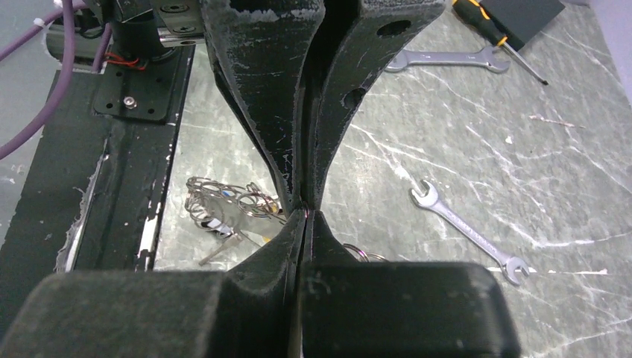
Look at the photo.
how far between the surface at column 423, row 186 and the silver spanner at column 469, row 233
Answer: 7.7 cm
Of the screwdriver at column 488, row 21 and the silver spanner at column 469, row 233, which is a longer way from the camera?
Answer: the screwdriver
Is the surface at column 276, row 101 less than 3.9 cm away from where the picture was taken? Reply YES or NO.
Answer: NO
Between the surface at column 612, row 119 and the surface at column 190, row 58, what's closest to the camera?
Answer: the surface at column 190, row 58
